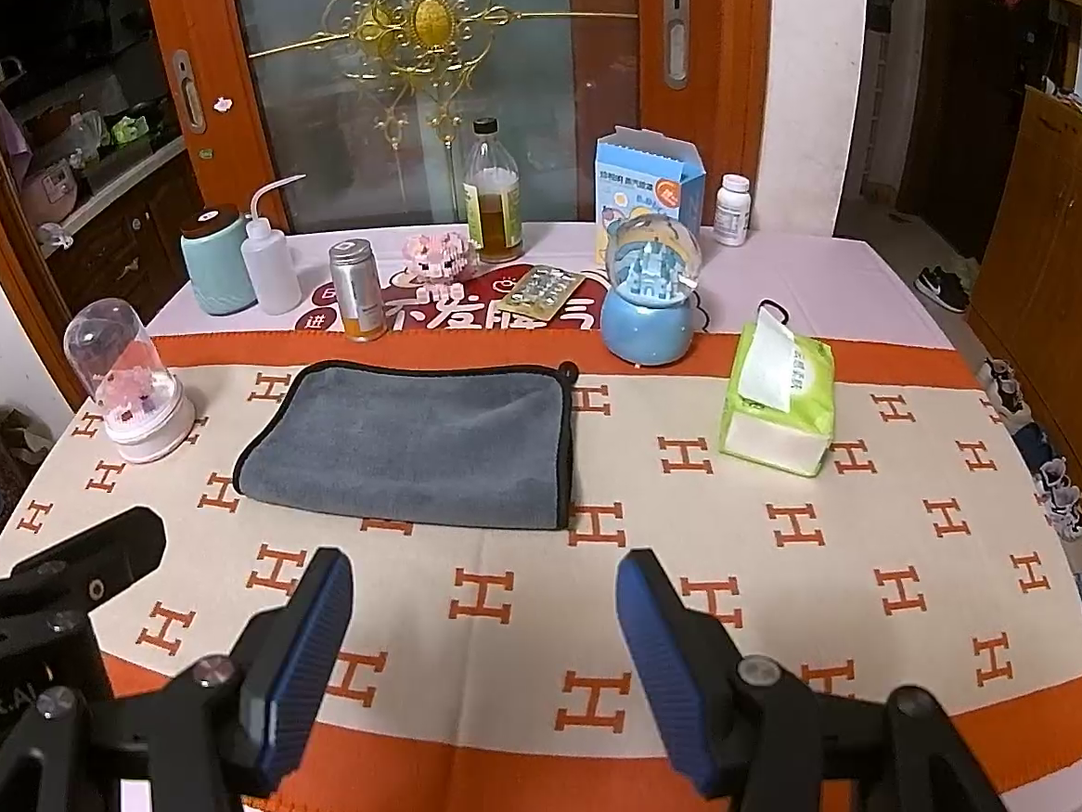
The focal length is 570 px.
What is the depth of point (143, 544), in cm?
13.4
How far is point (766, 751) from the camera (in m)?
0.063
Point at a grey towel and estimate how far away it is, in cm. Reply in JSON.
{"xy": [453, 448], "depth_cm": 50.8}
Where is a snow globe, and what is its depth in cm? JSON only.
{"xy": [144, 403], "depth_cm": 53.3}
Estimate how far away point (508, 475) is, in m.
0.471
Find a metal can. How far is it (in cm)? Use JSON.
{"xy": [354, 268], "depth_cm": 60.0}
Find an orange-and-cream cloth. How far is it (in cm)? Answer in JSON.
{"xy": [483, 725], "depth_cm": 33.8}
